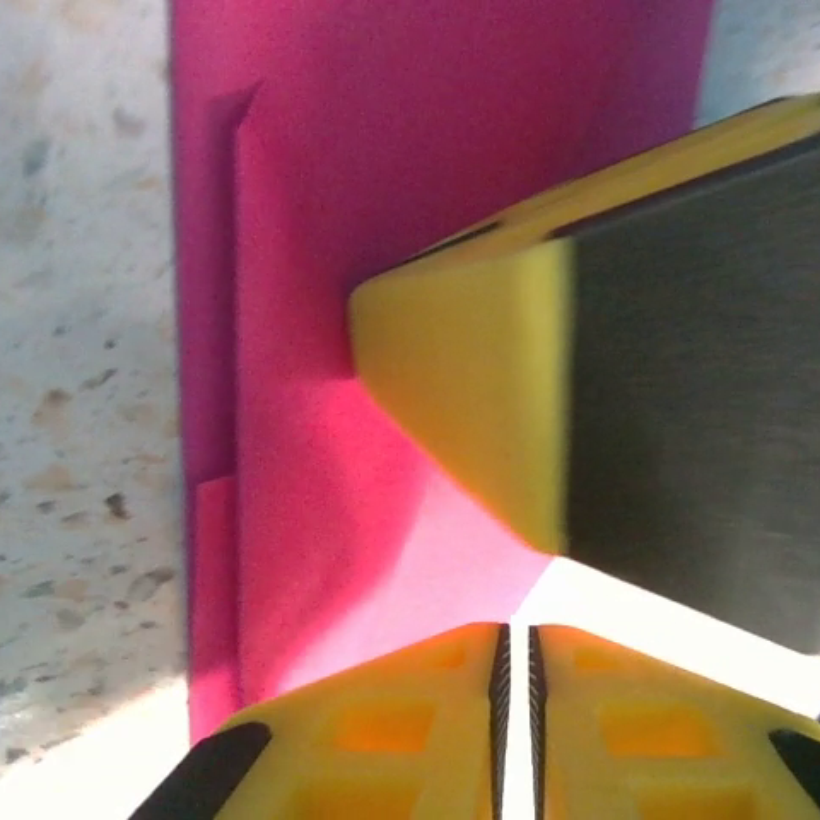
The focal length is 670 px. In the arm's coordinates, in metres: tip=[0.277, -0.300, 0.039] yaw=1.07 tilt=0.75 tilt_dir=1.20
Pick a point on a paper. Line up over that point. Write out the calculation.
Paper: pixel (392, 171)
Going straight down, the gripper lands at: (406, 565)
Offset right in the picture ≈ 0.002 m
Offset up in the picture ≈ 0.063 m
Picture right, in the arm's axes = (cos(yaw), sin(yaw)) = (cos(1.07), sin(1.07)) = (0.480, 0.877)
Picture up, in the arm's axes = (-sin(yaw), cos(yaw)) = (-0.877, 0.480)
Move = offset right × picture right + offset up × picture up = 0.002 × (0.480, 0.877) + 0.063 × (-0.877, 0.480) = (-0.054, 0.032) m
New position = tip + move = (0.277, -0.300) + (-0.054, 0.032) = (0.223, -0.268) m
Distance to move = √((-0.054)² + 0.032²) = 0.063 m
Lined up to begin with (within 0.02 m)? 0.063 ≥ 0.02, so no
